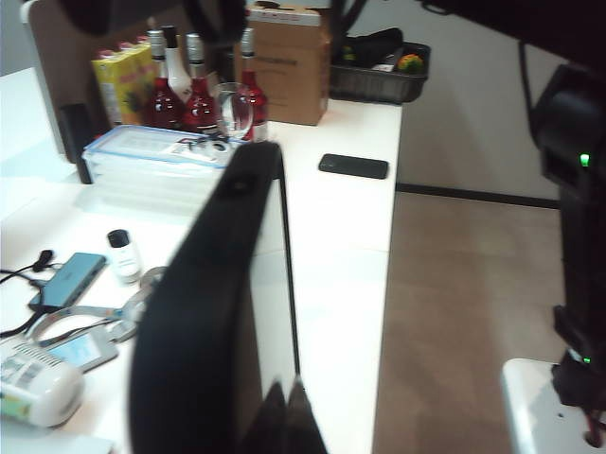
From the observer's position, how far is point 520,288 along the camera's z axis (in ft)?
6.031

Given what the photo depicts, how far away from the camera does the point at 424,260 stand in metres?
1.977

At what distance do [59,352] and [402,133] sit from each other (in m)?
2.076

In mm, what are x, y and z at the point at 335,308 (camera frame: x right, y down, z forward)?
(37, 121, 642)

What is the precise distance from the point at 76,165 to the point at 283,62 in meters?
0.581

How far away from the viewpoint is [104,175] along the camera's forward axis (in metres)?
0.826

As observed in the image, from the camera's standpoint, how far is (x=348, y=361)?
563 mm

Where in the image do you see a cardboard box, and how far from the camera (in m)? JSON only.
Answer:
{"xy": [289, 66], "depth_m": 1.167}

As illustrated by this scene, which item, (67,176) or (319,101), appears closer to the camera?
(67,176)

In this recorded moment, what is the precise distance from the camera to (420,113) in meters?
2.259

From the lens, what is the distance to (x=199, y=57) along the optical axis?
0.886m

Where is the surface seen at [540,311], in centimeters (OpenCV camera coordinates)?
(91.7, 33.6, 173.1)

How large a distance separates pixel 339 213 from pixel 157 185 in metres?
0.354

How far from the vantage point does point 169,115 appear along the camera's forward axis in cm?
97.4

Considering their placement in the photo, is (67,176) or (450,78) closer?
(67,176)

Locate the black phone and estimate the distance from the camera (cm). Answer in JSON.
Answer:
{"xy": [354, 166], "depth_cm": 102.7}

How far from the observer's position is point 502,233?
219.4cm

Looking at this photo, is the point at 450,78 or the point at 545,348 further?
the point at 450,78

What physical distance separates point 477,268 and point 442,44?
107.1 cm
